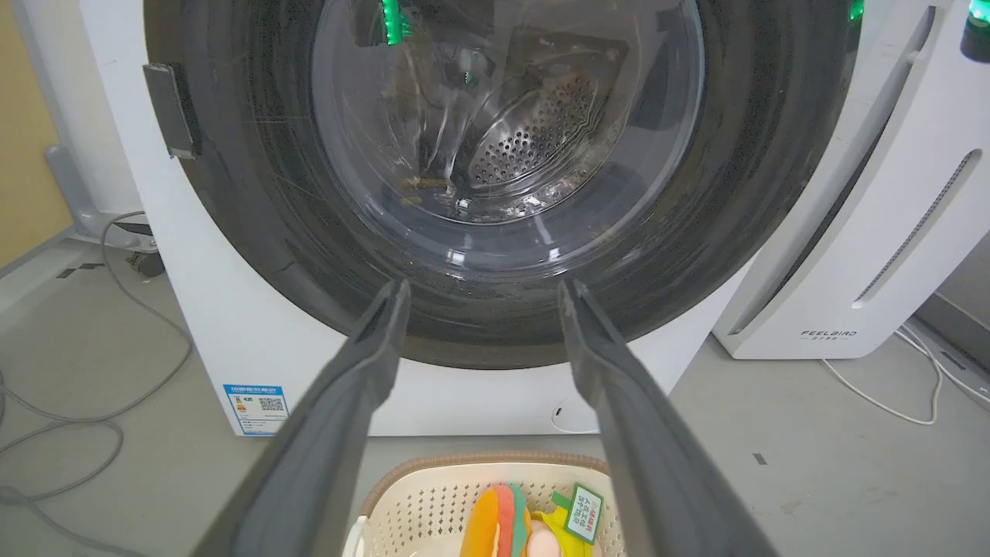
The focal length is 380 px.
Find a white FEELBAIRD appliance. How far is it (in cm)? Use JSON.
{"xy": [874, 232], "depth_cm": 59.7}
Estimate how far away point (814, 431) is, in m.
0.67
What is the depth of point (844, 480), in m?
0.59
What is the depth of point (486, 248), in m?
0.39
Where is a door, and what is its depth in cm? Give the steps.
Position in the image: (254, 232)
Opposite edges: (194, 184), (804, 184)
Apparent span = 804 − 194 = 610 px
True span ≈ 48.1 cm
Depth = focal length × true span / apparent span = 380 × 48.1 / 610 = 30.0 cm
